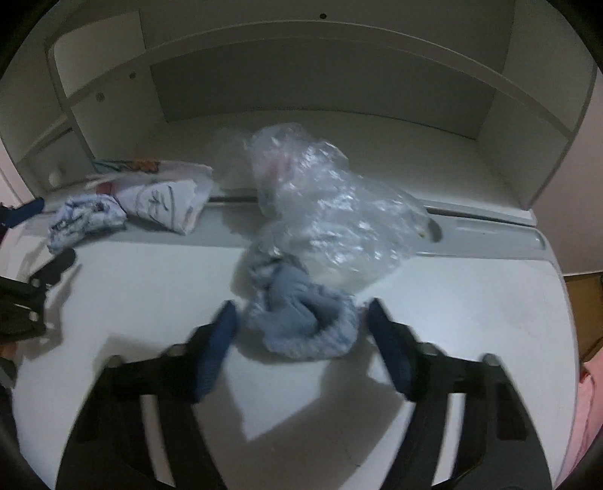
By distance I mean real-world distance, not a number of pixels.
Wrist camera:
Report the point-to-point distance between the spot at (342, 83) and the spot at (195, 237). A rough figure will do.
0.25 meters.

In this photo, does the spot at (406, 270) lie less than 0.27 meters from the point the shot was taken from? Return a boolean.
True

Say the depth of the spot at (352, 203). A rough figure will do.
0.11 meters.

